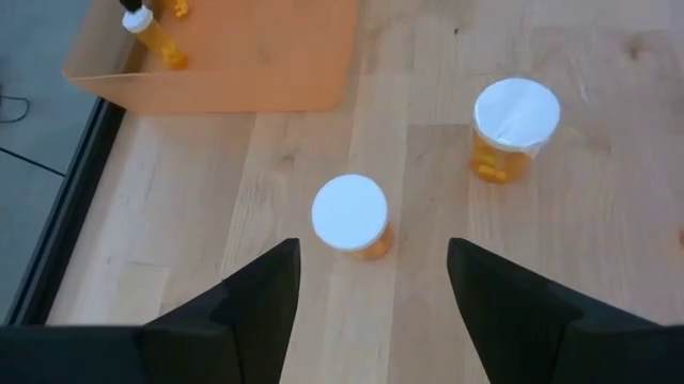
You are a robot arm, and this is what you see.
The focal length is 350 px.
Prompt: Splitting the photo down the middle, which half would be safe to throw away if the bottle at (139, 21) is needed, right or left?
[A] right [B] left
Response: [A]

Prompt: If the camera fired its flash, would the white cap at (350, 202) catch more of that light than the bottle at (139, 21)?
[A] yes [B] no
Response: [A]

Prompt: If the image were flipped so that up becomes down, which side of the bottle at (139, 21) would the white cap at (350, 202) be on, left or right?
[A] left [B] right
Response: [B]

